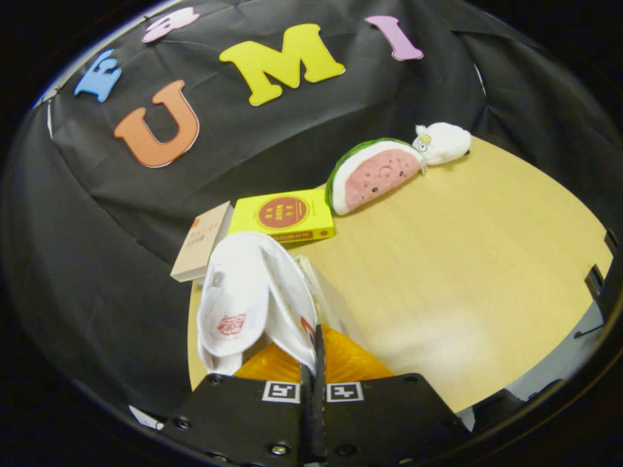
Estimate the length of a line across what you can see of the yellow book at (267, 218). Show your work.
Physical size: about 26.6 cm
Edges: (231, 223), (331, 212)
Size in pixels = sqrt((331 - 231)^2 + (223 - 212)^2) = 101 px
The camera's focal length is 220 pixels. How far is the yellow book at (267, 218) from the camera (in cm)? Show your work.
Depth = focal length * physical size / size in pixels = 220 * 26.6 / 101 = 57.9 cm
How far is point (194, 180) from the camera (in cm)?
69.3
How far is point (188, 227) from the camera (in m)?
0.811
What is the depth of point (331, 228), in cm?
52.0
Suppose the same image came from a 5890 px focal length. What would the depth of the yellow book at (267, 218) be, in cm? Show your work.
Depth = focal length * physical size / size in pixels = 5890 * 26.6 / 101 = 1551.2 cm
